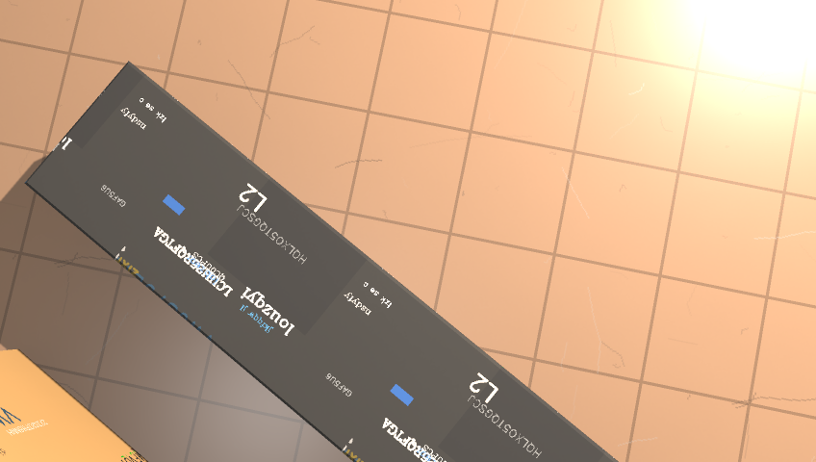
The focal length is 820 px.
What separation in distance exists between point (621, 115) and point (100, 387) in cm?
18.4

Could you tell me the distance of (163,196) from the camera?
0.224 meters

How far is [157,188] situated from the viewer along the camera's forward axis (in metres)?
0.224

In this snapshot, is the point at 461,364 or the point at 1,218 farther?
the point at 1,218

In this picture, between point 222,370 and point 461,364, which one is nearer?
point 461,364

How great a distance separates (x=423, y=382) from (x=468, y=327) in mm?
41

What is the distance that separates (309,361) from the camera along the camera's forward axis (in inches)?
8.60

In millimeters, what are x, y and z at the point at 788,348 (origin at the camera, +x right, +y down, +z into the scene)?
(116, 36, 251)

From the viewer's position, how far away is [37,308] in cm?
25.9

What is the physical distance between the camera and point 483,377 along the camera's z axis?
0.217m

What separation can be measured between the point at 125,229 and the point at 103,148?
23mm

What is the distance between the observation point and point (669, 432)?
0.819ft

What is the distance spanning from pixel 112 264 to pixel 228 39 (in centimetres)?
8.1

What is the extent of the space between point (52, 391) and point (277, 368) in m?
0.079

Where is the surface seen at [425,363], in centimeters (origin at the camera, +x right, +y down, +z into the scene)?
(0.5, 3.5, 21.8)

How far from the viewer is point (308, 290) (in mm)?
220

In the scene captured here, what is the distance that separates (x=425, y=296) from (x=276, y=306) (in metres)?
0.054

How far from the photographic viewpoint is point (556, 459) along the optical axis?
214mm

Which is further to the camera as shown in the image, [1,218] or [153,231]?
[1,218]

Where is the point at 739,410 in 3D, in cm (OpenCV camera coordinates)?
(10.1, 5.5, 24.9)

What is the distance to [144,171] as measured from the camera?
0.737ft
